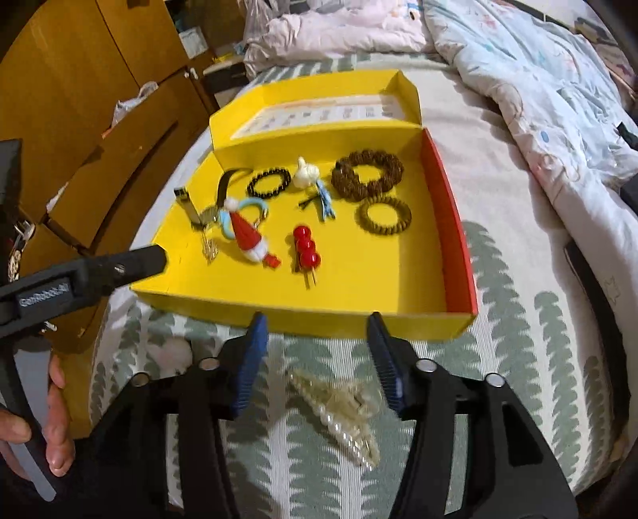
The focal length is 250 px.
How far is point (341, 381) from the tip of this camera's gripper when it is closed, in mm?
93

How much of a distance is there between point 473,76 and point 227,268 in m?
0.649

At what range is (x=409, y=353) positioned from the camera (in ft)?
0.265

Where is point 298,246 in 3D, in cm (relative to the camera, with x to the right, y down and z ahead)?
(-1.6, -1.0, 24.4)

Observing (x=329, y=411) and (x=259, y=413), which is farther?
(x=259, y=413)

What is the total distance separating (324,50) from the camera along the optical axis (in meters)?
0.607

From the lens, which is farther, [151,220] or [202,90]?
[202,90]

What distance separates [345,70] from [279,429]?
781mm

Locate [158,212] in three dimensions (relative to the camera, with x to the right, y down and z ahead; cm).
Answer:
(-29.4, -8.3, 39.1)

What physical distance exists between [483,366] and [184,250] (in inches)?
14.69

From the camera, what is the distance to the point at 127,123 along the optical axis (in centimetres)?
68.3

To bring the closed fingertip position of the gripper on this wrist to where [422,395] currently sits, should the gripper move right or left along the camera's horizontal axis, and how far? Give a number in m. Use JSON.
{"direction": "right", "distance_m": 0.031}

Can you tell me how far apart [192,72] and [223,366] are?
178.6 cm

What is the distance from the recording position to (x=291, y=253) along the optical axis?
0.259m

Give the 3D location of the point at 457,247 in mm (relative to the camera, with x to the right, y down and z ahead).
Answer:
(113, -7, 174)

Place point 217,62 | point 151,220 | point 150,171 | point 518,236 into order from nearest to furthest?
point 518,236
point 151,220
point 150,171
point 217,62

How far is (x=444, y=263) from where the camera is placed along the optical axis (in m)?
0.211

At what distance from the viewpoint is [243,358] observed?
7.8cm

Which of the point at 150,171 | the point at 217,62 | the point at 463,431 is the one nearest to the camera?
the point at 463,431

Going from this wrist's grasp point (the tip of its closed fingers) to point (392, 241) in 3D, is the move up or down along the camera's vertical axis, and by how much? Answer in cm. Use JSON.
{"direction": "up", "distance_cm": 5.1}

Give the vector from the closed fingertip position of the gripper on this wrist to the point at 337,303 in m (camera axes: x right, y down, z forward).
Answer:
(0.019, 0.005, 0.088)

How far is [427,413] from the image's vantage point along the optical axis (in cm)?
5.1

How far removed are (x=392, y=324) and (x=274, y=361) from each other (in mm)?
119

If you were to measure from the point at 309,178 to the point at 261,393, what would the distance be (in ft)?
0.805

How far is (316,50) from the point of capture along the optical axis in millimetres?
607

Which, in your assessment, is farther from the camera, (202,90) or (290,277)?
(202,90)

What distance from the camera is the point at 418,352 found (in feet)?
0.588
